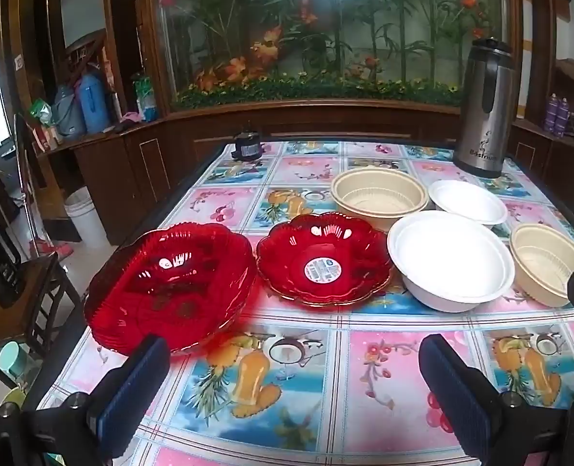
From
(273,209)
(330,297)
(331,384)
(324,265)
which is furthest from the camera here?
(273,209)

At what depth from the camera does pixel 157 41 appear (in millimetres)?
1161

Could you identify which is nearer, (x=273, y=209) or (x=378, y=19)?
(x=273, y=209)

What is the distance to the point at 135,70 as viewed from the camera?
1283 mm

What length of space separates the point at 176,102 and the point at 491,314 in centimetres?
157.1

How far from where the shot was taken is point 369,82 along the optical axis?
1226 millimetres

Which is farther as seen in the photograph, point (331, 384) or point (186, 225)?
point (186, 225)

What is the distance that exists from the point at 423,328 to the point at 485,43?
0.556 metres

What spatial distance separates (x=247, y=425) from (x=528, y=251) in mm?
417

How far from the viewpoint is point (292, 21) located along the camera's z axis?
109.1cm

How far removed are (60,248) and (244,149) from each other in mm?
1948

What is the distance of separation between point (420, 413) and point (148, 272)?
35.1 centimetres

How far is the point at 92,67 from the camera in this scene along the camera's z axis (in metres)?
1.320

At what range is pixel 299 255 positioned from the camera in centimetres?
37.0

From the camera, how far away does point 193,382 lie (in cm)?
23.6

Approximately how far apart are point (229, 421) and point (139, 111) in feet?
5.101

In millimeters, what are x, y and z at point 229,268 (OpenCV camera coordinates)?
(-68, 42, 345)

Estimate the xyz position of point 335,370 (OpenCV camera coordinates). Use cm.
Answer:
(4.2, 12.1, 23.9)

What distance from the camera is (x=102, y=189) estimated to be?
1.473m

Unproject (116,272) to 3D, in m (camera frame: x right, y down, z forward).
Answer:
(-0.238, 0.052, 0.362)

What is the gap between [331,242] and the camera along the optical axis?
0.376 meters

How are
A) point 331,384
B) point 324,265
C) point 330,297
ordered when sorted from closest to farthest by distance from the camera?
1. point 331,384
2. point 330,297
3. point 324,265

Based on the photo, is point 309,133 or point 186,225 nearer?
point 186,225
